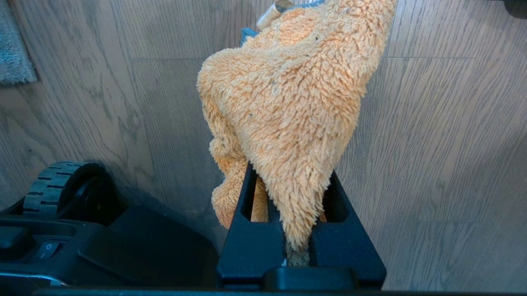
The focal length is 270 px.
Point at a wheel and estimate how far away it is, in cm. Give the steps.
Pixel: (55, 185)
Edges: (44, 169), (70, 199)
Size in the image = sqrt((70 - 44)^2 + (199 - 169)^2) = 40 px
Actual size: about 6.2 cm
Depth = focal length * actual size / size in the image = 270 * 6.2 / 40 = 41.9 cm
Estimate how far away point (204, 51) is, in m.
0.393
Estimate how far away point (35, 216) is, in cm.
37.0
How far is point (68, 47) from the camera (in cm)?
39.8
